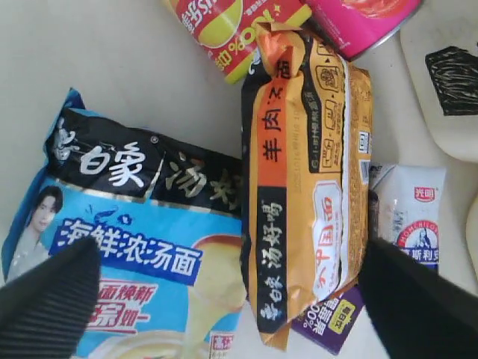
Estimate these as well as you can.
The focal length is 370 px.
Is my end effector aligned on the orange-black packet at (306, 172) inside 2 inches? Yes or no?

yes

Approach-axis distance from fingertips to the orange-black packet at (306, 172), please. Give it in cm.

7.0 centimetres

